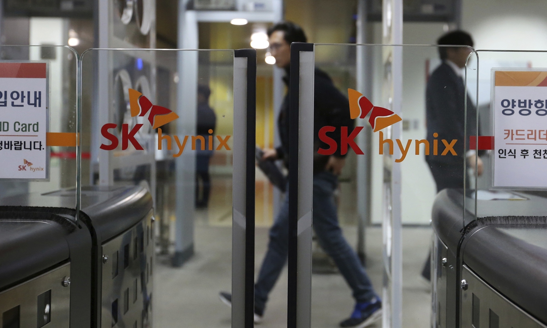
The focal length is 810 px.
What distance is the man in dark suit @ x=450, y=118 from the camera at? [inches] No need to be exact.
roughly 180in
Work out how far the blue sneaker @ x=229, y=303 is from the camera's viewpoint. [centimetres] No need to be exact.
roughly 476cm
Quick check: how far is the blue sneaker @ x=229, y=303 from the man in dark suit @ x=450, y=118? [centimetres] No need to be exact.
roughly 168cm
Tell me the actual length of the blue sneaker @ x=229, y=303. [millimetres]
roughly 288mm
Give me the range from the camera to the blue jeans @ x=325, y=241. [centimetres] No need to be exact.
roughly 505cm
